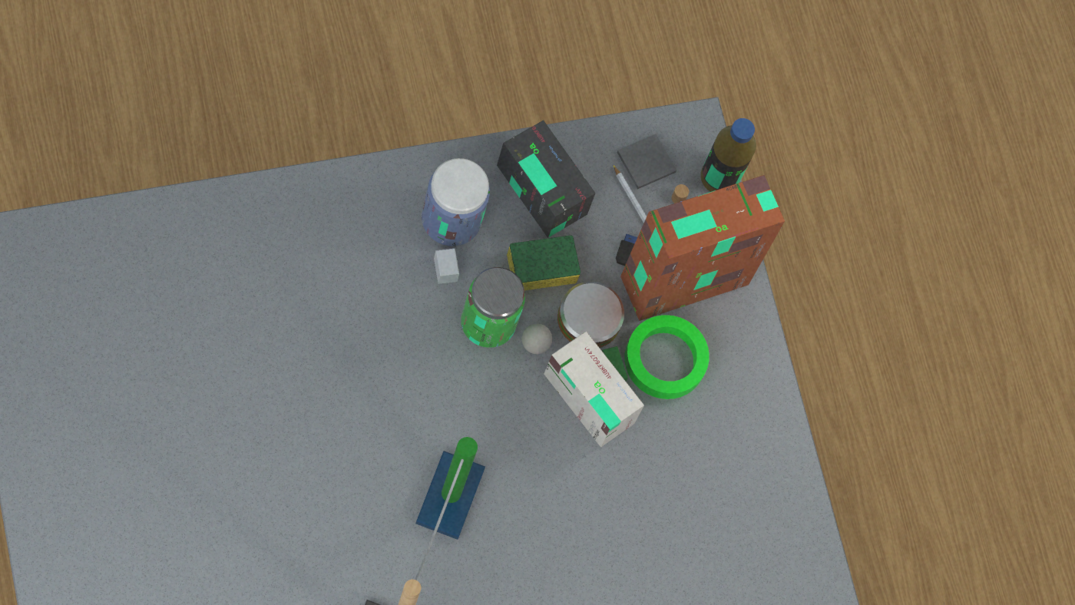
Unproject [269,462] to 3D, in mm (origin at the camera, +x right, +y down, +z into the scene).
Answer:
(-340, 204, 3328)

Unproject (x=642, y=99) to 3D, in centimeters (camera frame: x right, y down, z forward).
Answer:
(17.5, -33.9, 437.2)

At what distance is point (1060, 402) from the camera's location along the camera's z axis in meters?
4.276

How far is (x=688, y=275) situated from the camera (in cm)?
335.3

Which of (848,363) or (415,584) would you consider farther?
(848,363)

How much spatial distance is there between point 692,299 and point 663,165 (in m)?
0.200

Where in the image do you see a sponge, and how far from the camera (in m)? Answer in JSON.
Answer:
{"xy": [544, 262], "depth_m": 3.435}

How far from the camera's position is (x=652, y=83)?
14.388 ft

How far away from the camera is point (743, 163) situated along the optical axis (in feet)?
11.329

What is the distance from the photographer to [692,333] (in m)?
3.441

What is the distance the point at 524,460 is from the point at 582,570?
0.162m

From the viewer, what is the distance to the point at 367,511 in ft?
10.899

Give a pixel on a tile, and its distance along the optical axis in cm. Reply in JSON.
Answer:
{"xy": [646, 161], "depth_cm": 353.9}

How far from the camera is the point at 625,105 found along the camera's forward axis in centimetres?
436.4

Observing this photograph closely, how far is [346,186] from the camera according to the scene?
3.477 metres

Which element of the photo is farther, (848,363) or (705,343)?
(848,363)

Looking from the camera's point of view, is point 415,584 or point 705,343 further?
point 705,343

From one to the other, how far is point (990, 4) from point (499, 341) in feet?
4.955

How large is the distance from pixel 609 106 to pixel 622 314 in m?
0.994
